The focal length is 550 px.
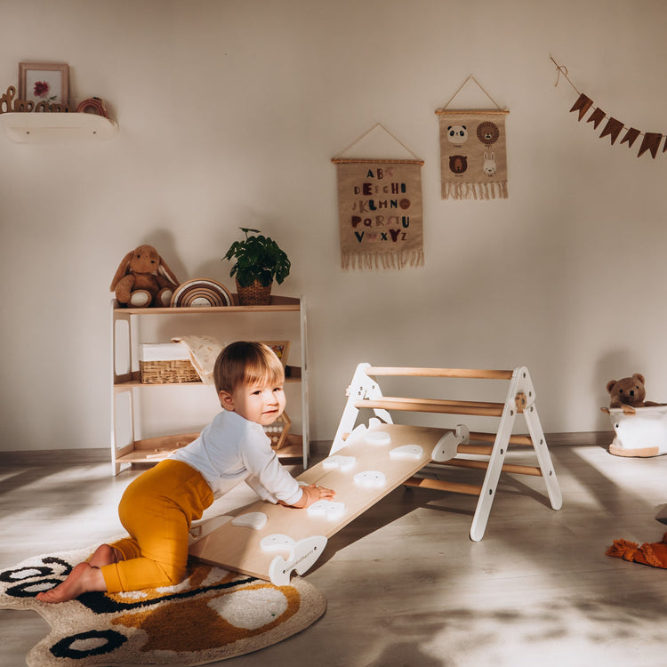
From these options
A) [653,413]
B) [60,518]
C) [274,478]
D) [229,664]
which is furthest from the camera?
[653,413]

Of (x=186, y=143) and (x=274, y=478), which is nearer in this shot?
(x=274, y=478)

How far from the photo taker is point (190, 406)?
2910 millimetres

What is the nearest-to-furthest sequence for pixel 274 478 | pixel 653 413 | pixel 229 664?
pixel 229 664
pixel 274 478
pixel 653 413

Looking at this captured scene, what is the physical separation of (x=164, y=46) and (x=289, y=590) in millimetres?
2723

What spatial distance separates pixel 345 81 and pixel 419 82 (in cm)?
40

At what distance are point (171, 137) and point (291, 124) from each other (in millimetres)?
633

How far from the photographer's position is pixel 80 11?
2.84 m

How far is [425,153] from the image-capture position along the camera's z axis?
117 inches

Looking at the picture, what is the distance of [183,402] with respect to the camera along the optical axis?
2.91 meters

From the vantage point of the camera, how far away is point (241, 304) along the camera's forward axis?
8.93 feet

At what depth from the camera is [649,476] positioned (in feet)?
7.75

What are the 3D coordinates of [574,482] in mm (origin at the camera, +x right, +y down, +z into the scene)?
(1004, 622, 2301)

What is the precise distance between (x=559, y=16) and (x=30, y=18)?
110 inches

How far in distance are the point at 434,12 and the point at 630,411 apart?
2.31 m

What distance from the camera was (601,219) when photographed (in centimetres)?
302

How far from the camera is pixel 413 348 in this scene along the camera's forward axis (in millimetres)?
2982

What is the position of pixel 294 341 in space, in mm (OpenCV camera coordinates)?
(-207, 45, 2947)

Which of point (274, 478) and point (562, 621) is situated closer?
point (562, 621)

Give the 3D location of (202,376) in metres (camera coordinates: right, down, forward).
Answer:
(-0.60, 0.20, 2.54)

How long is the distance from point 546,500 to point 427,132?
1.95 metres

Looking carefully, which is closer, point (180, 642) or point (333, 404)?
point (180, 642)

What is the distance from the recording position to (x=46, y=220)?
2.86m
